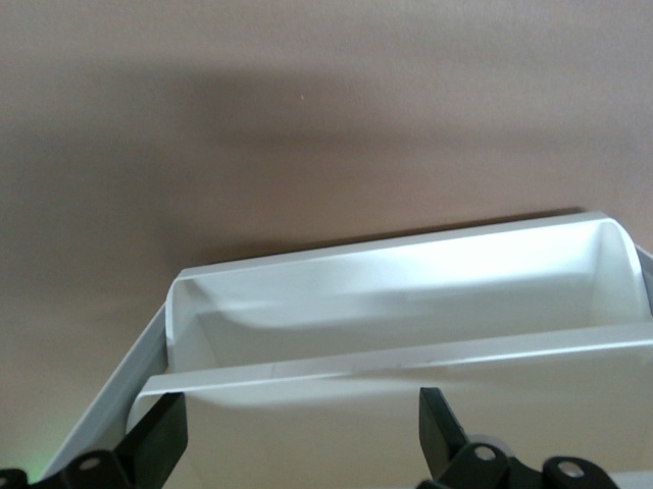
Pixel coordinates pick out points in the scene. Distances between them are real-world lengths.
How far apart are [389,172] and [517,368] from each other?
12.0 centimetres

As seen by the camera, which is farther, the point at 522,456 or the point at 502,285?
the point at 502,285

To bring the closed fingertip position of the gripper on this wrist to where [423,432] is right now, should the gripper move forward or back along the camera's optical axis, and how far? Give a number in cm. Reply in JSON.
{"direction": "back", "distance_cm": 2.2}

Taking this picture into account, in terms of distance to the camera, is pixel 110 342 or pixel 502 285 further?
pixel 110 342

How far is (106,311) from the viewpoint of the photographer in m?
0.281

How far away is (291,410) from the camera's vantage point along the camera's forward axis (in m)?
0.193

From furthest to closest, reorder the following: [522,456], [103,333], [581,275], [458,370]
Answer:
[103,333]
[581,275]
[522,456]
[458,370]

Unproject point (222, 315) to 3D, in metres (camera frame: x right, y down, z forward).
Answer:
(-0.068, 0.042, 0.251)

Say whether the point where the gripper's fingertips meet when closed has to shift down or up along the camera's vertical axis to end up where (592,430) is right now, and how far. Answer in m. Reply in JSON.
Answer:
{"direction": "down", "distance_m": 0.024}

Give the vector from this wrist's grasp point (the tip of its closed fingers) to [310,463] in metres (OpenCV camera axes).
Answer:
(0.000, 0.053, 0.047)

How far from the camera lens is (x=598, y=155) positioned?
21.6 centimetres

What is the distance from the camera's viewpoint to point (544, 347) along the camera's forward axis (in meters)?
0.169

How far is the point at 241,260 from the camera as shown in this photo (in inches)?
10.09

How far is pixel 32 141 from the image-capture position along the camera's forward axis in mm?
224

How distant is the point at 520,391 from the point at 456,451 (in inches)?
3.28

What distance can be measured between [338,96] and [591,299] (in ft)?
0.613

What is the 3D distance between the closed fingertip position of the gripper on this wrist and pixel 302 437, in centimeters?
5.2

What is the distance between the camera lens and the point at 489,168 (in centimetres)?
22.2

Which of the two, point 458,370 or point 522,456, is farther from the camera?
point 522,456

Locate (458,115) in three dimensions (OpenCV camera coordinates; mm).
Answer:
(68, -71, 209)

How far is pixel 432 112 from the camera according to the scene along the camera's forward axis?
20.9 centimetres

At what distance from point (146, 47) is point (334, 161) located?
0.112 meters

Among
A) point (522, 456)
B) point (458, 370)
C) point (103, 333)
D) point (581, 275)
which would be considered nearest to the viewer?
point (458, 370)

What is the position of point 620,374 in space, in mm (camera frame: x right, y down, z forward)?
(126, 54, 169)

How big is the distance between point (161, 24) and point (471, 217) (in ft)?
0.644

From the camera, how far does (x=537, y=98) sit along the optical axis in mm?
203
